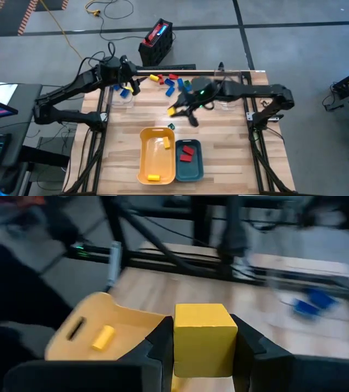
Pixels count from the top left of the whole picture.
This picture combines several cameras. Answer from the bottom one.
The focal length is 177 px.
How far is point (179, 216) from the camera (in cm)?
89.9
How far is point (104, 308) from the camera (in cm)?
44.3
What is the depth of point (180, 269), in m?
0.626
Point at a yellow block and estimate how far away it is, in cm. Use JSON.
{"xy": [204, 338], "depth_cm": 8.3}
